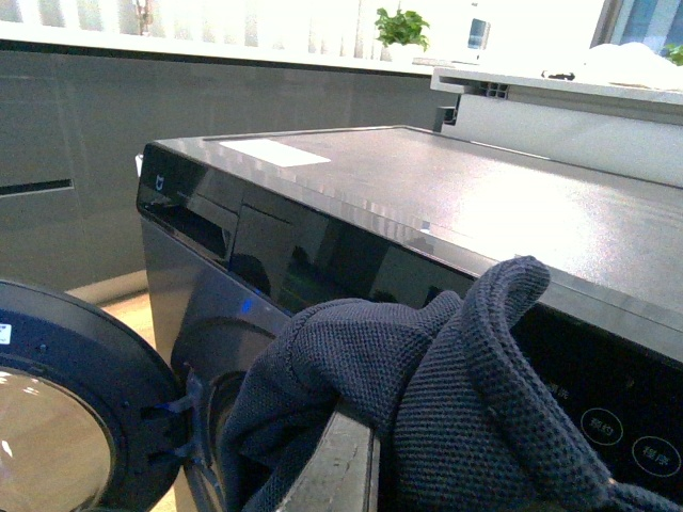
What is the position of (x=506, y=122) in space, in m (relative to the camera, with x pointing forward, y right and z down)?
(0.744, 0.289, -0.245)

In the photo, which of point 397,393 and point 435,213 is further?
point 435,213

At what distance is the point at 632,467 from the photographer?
0.19 metres

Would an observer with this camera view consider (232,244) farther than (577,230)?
Yes

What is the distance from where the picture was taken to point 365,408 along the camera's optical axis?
0.07m

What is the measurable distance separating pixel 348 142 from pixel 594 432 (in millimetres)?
507

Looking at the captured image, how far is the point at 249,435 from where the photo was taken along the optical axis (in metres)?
0.11

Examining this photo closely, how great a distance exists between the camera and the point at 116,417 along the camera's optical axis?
0.53 metres

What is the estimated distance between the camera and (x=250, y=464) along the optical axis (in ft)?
0.36

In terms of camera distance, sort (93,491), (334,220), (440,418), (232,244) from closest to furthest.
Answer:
(440,418)
(334,220)
(232,244)
(93,491)

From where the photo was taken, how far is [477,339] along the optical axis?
0.07 metres

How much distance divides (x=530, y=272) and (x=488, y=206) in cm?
33.2

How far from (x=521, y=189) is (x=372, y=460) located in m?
0.46

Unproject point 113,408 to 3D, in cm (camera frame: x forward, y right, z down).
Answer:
(52.0, -28.2, 18.1)

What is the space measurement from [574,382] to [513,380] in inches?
6.91

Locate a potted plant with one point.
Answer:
[401, 24]

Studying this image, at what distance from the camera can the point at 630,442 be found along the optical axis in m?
0.19

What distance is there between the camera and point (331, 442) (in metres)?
0.07
